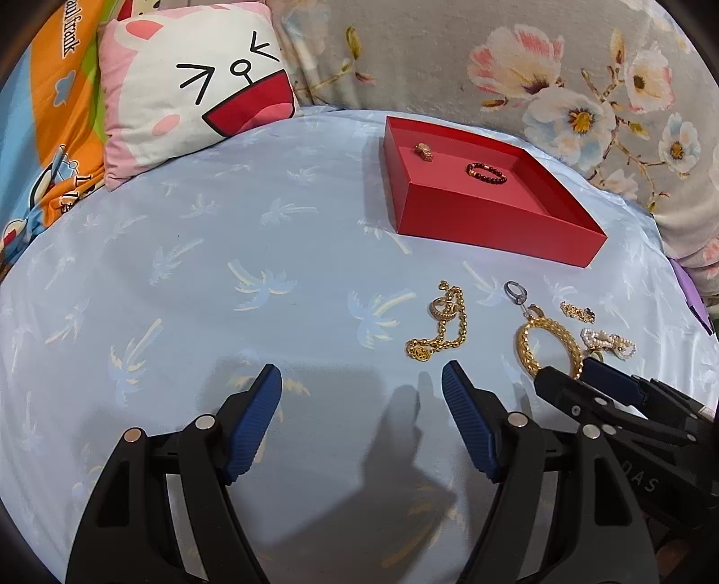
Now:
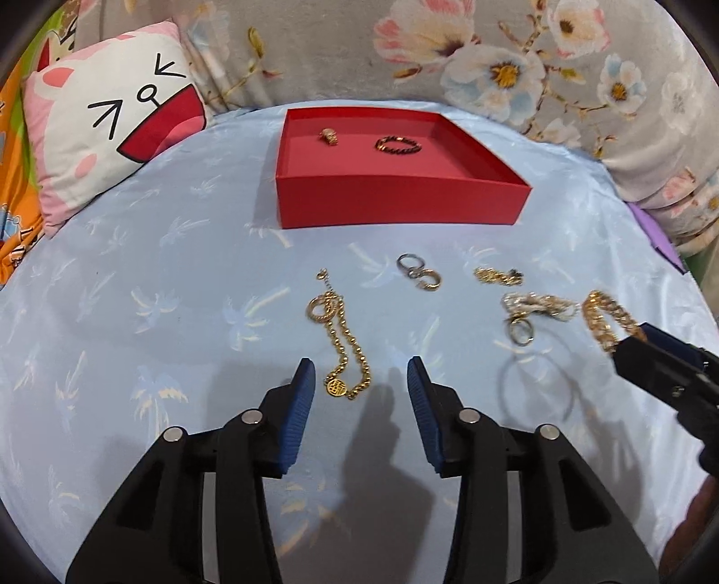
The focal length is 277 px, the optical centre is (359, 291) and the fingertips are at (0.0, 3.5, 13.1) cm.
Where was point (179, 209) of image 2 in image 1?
[278, 190]
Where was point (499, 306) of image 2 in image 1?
[580, 338]
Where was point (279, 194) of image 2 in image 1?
[405, 198]
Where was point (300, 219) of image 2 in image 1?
[416, 228]
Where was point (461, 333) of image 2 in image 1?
[555, 357]
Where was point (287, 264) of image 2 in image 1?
[408, 269]
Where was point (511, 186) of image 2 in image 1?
[589, 232]
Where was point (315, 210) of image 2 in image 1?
[435, 222]
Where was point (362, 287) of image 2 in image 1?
[479, 304]
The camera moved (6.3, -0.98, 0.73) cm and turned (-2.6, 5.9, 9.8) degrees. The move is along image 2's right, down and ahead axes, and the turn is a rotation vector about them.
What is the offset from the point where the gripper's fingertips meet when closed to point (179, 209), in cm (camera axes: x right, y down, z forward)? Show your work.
In image 1: (278, 190)
Lens distortion: too large to triangulate
Estimated depth ≈ 23.5 cm
Right of the camera ≈ -18.8 cm
Down from the camera ≈ -8.6 cm
From the fingertips = (right, down, depth) - fingertips = (-18.8, -8.6, 23.5) - (0.0, 3.5, 13.1) = (-18.8, -12.1, 10.4) cm
Would the fingertips close on that exact spot? no
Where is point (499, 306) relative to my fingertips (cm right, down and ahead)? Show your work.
In image 1: (580, 338)
Lens distortion: too large to triangulate
Estimated depth ≈ 18.4 cm
Right of the camera ≈ 10.2 cm
Down from the camera ≈ 1.0 cm
From the fingertips = (right, down, depth) - fingertips = (10.2, 1.0, 18.4) - (0.0, 3.5, 13.1) = (10.2, -2.5, 5.3) cm
Would the fingertips close on that exact spot? no
